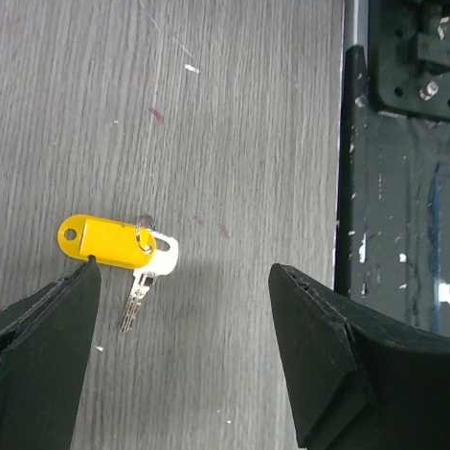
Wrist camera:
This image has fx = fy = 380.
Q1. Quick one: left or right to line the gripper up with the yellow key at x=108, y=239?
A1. Left.

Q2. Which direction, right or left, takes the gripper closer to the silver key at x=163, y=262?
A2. Left.

